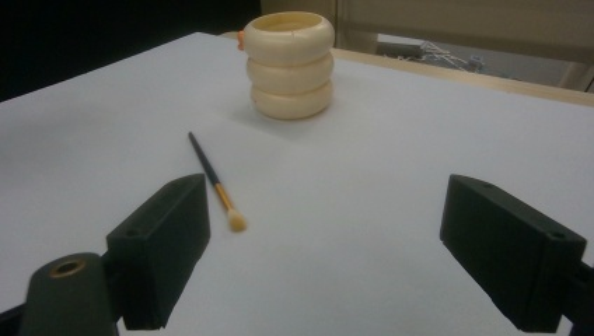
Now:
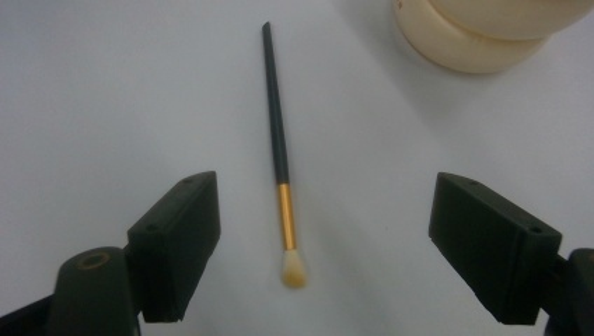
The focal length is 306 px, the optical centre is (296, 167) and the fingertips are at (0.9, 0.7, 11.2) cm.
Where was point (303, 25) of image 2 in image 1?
[210, 128]
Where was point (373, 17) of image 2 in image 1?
[246, 114]
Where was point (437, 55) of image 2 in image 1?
[282, 113]
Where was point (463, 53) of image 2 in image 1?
[292, 105]
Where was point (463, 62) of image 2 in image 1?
[295, 110]
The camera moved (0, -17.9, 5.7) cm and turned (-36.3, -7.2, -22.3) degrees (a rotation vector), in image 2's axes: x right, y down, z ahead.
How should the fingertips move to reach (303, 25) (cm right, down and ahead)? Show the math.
In image 1: (210, 128)
Lens distortion: small
With the camera's turn undone = (210, 128) rotated by (36.3, 7.2, 22.3) degrees = (302, -152)
Parallax in y = -152 - 25 = -177 px
Pixels from centre = -152 - 167 = -319 px
Depth = (focal length * move down - pixels from centre * move ahead) / parallax = (306 * (-17.9) - (-319) * 5.7) / (-177) = (-5477.4 - (-1818.3)) / (-177) = -3659.1 / (-177) = 20.7 cm
Right of the camera = (x - centre x) * depth / focal length = (303 - 296) * 20.7 / 306 = 0.5 cm
Down from the camera = (y - centre y) * depth / focal length = (25 - 167) * 20.7 / 306 = -9.6 cm
From the fingertips = (right, down, depth) - fingertips = (0.5, -9.6, 20.7) - (0.9, 0.7, 11.2) = (-0.4, -10.3, 9.5) cm
Is that point where the fingertips would close? no
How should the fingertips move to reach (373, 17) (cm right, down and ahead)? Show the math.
In image 1: (246, 114)
Lens distortion: small
With the camera's turn undone = (246, 114) rotated by (36.3, 7.2, 22.3) degrees = (356, -159)
Parallax in y = -159 - 17 = -176 px
Pixels from centre = -159 - 167 = -326 px
Depth = (focal length * move down - pixels from centre * move ahead) / parallax = (306 * (-17.9) - (-326) * 5.7) / (-176) = (-5477.4 - (-1858.2)) / (-176) = -3619.2 / (-176) = 20.6 cm
Right of the camera = (x - centre x) * depth / focal length = (373 - 296) * 20.6 / 306 = 5.2 cm
Down from the camera = (y - centre y) * depth / focal length = (17 - 167) * 20.6 / 306 = -10.1 cm
From the fingertips = (right, down, depth) - fingertips = (5.2, -10.1, 20.6) - (0.9, 0.7, 11.2) = (4.3, -10.8, 9.4) cm
Is that point where the fingertips would close? no
